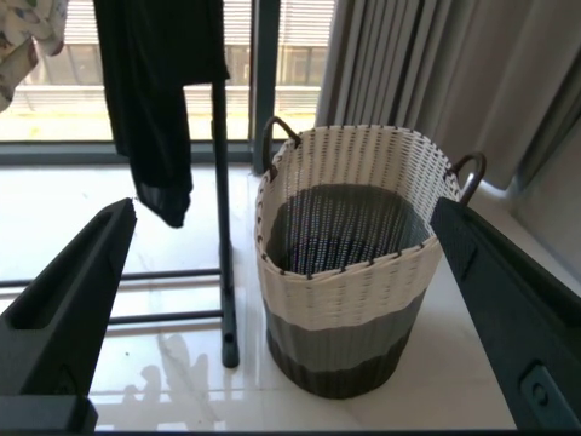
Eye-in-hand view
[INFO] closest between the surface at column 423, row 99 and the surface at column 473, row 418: surface at column 473, row 418
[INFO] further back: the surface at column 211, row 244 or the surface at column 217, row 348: surface at column 211, row 244
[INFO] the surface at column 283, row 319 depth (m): 0.82
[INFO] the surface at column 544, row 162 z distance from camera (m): 1.66
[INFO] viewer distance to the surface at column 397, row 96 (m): 1.62
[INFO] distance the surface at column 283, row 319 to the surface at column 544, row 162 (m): 1.40
